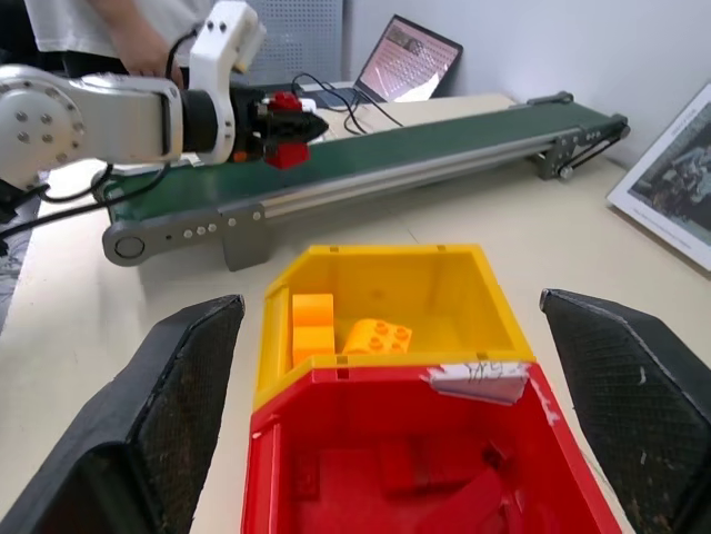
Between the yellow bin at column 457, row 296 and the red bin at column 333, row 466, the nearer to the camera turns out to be the red bin.
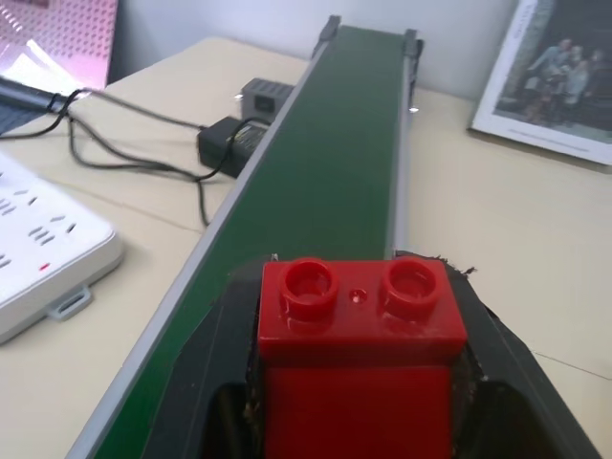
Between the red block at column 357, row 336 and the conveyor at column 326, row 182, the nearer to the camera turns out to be the red block.
